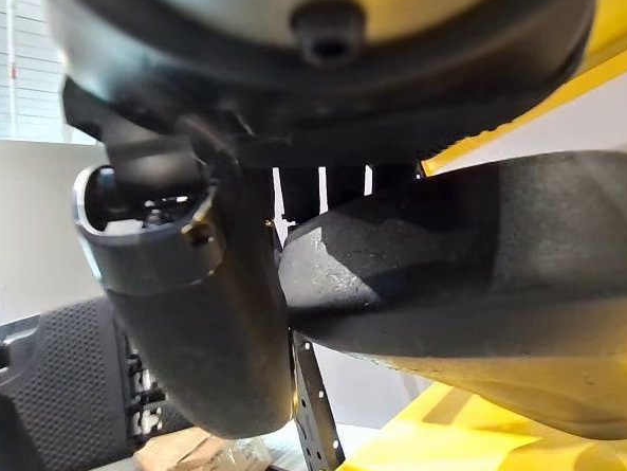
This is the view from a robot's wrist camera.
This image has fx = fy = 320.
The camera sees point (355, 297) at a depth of 7.2 centimeters.
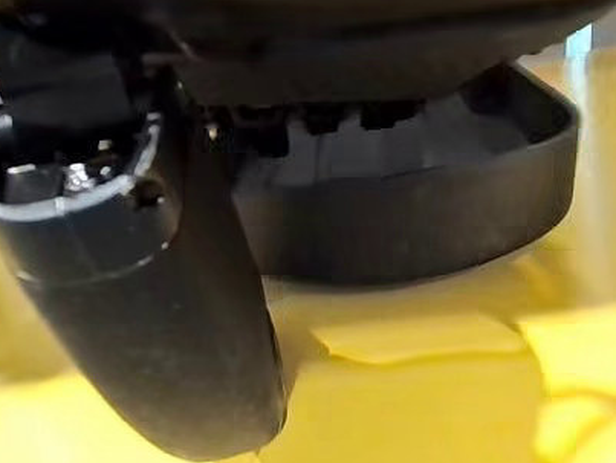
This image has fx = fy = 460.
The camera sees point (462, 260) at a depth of 14.4 centimeters.
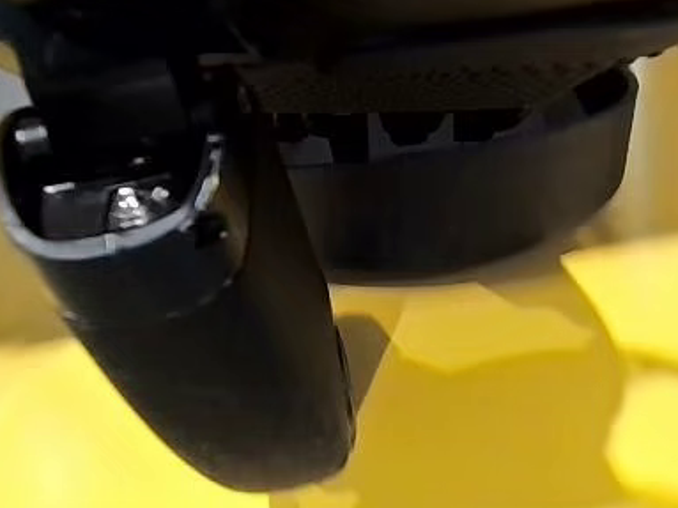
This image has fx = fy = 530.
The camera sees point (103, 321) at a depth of 6.2 centimeters.
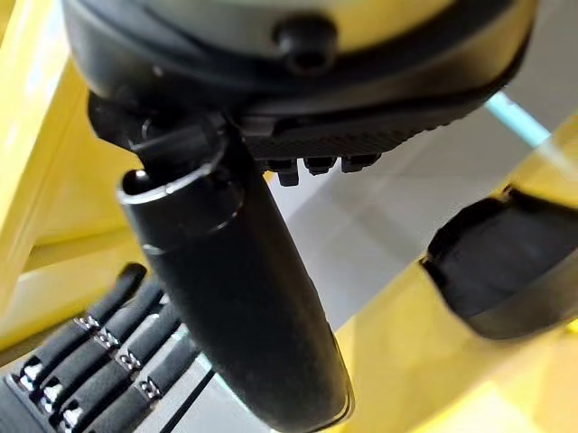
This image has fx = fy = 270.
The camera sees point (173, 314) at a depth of 15.7 centimeters.
